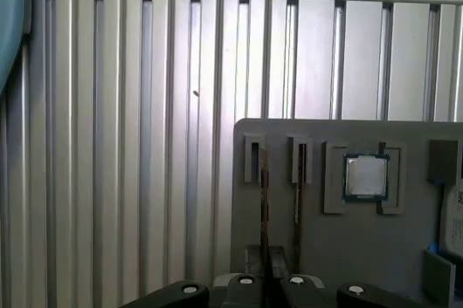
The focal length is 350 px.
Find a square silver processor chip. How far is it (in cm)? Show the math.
Position in the image: (366, 170)
Opposite edges: (365, 199), (366, 155)
Span in the image = sqrt((366 - 365)**2 + (199 - 155)**2) = 44 px
True span ~ 3.5 cm
Depth = focal length * true span / span in the image = 350 * 3.5 / 44 = 27.8 cm
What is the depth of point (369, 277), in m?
0.287
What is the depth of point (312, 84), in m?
0.285
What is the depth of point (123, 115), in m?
0.286
